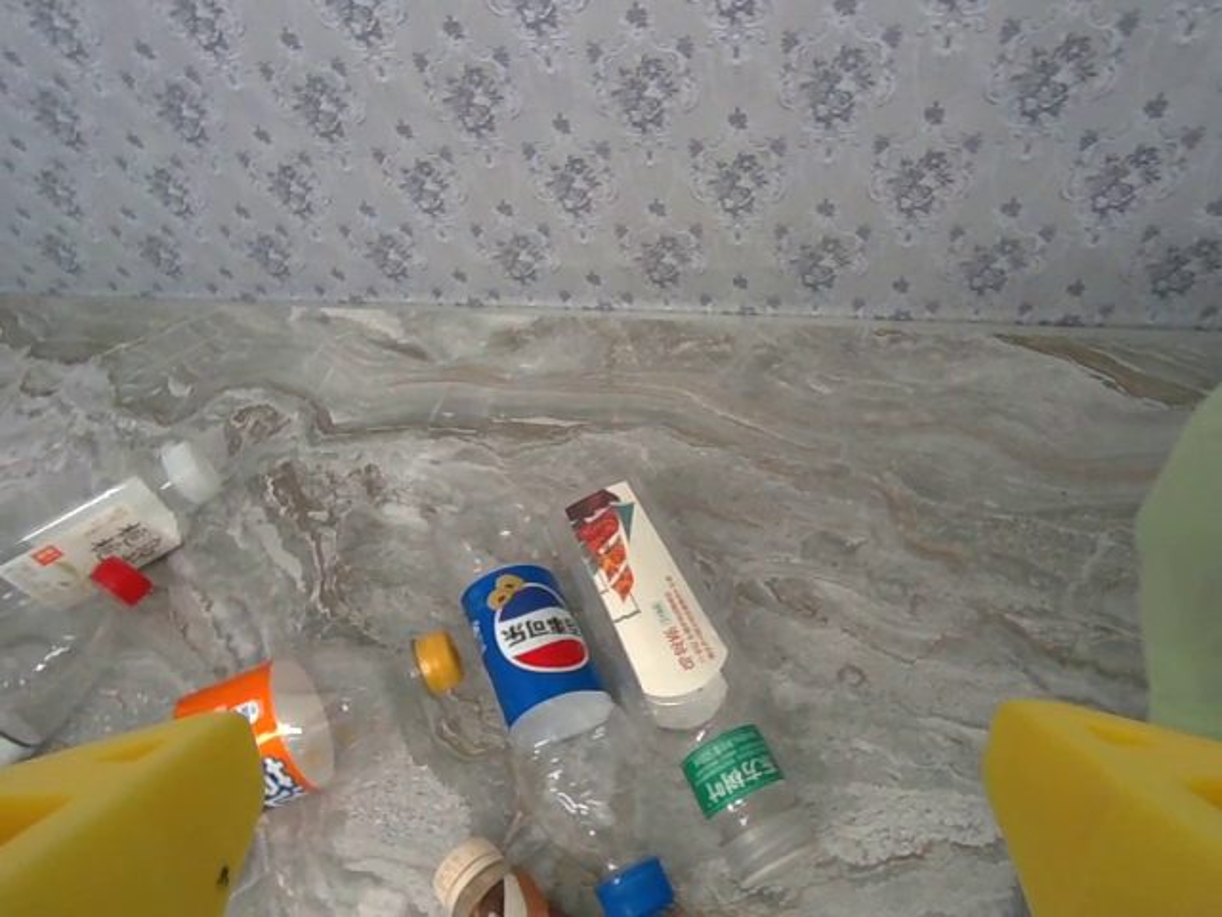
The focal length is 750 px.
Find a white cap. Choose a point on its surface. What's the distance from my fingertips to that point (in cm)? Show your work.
Where the fingertips would meet: at (622, 741), depth: about 9.3 cm
White cap: at (193, 476), depth: about 47.8 cm
Forward = object depth - fingertip depth = 47.8 - 9.3 = 38.5 cm
Right of the fingertips: about -27.2 cm
Down from the fingertips: about -2.4 cm
Straight-line distance = sqrt(forward^2 + right^2 + down^2) = sqrt(38.5^2 + (-27.2)^2 + (-2.4)^2) = 47.2 cm
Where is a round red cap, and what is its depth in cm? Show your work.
Pixel: (111, 574)
Opposite edges: (100, 564), (144, 597)
Size in pixels = sqrt((144 - 100)^2 + (597 - 564)^2) = 55 px
Real size: about 3.2 cm
Distance = focal length * real size / size in pixels = 750 * 3.2 / 55 = 43.6 cm
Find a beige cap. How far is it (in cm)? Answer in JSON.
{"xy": [478, 854], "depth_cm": 33.7}
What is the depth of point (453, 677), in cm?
37.9
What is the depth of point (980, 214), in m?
0.48
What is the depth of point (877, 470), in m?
0.47
